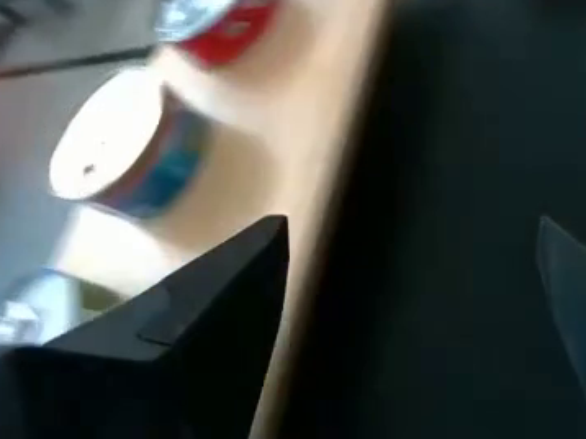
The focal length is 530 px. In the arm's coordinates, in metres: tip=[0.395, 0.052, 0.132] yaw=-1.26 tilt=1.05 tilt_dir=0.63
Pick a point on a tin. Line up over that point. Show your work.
Tin: at (130, 149)
Where the gripper would land: (568, 375)
Gap right in the picture ≈ -0.184 m
Gap up in the picture ≈ 0.115 m
Picture right, in the arm's axes = (cos(yaw), sin(yaw)) = (cos(-1.26), sin(-1.26)) = (0.306, -0.952)
Picture up, in the arm's axes = (-sin(yaw), cos(yaw)) = (0.952, 0.306)
Move = gap right · picture right + gap up · picture up = -0.184 · (0.306, -0.952) + 0.115 · (0.952, 0.306) = (0.053, 0.210) m
New position = tip + move = (0.395, 0.052) + (0.053, 0.210) = (0.448, 0.262) m
Distance to move = √(0.053² + 0.210²) = 0.217 m
Lined up before the move (within 0.02 m)? 0.217 ≥ 0.02, so no
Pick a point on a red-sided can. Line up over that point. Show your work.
Red-sided can: at (221, 5)
Where the gripper would land: (568, 375)
Gap right in the picture ≈ -0.145 m
Gap up in the picture ≈ 0.213 m
Picture right, in the arm's axes = (cos(yaw), sin(yaw)) = (cos(-1.26), sin(-1.26)) = (0.306, -0.952)
Picture up, in the arm's axes = (-sin(yaw), cos(yaw)) = (0.952, 0.306)
Move = gap right · picture right + gap up · picture up = -0.145 · (0.306, -0.952) + 0.213 · (0.952, 0.306) = (0.158, 0.203) m
New position = tip + move = (0.395, 0.052) + (0.158, 0.203) = (0.553, 0.255) m
Distance to move = √(0.158² + 0.203²) = 0.257 m
Lined up before the move (within 0.02 m)? 0.257 ≥ 0.02, so no
